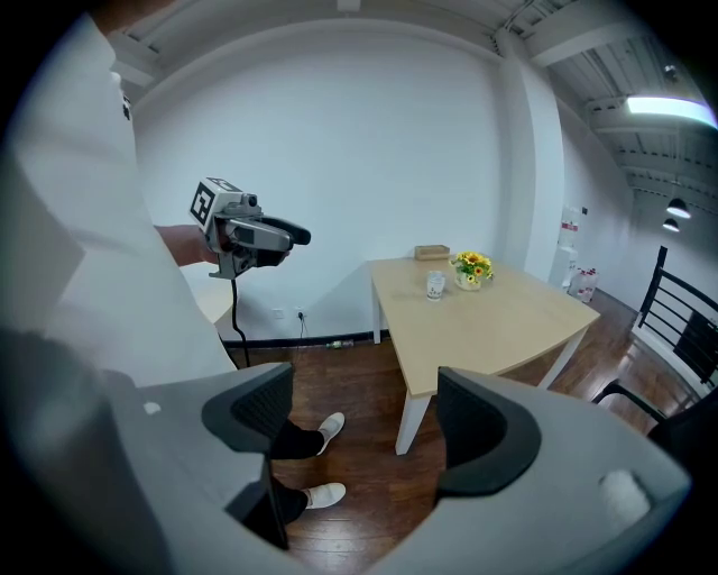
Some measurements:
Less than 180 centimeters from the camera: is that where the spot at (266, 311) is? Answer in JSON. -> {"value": true}
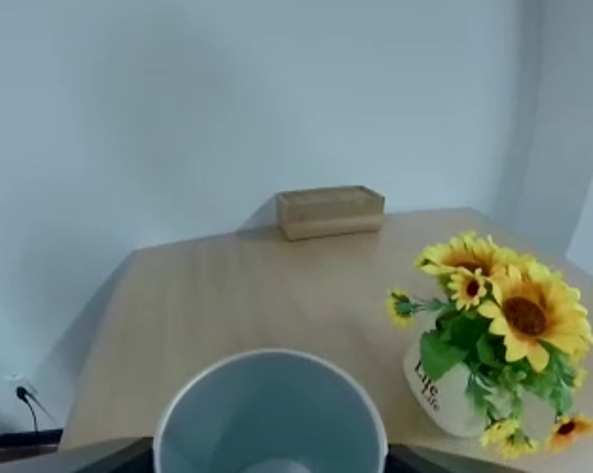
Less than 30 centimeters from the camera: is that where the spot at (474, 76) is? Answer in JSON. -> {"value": false}
